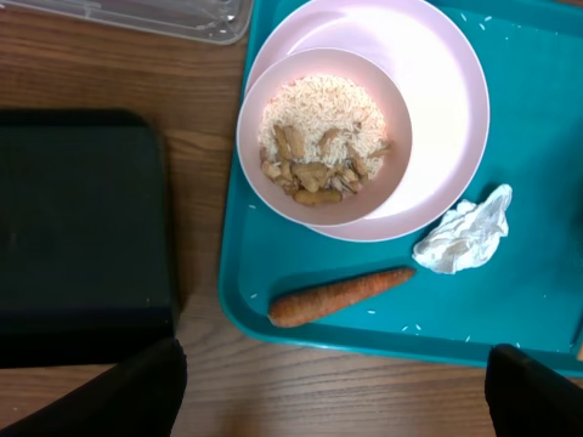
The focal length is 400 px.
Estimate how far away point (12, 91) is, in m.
0.290
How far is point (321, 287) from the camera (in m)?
0.335
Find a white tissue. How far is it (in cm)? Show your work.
Pixel: (459, 247)
Opposite edges: (433, 270), (512, 191)
Apparent span = √((512 − 433)² + (270 − 191)²) = 112 px
Real span ≈ 9.0 cm
Depth = focal length × real span ÷ apparent span = 400 × 9.0 ÷ 112 = 32.1 cm
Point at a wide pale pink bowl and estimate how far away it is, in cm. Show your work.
Pixel: (316, 61)
Opposite edges: (324, 49), (324, 225)
Apparent span = 225 − 49 = 176 px
Real span ≈ 12.1 cm
Depth = focal length × real span ÷ apparent span = 400 × 12.1 ÷ 176 = 27.5 cm
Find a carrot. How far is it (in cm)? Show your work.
Pixel: (296, 308)
Opposite edges: (269, 317), (411, 276)
Apparent span = √((411 − 269)² + (317 − 276)²) = 148 px
Real span ≈ 12.3 cm
Depth = focal length × real span ÷ apparent span = 400 × 12.3 ÷ 148 = 33.2 cm
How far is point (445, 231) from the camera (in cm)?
32.2
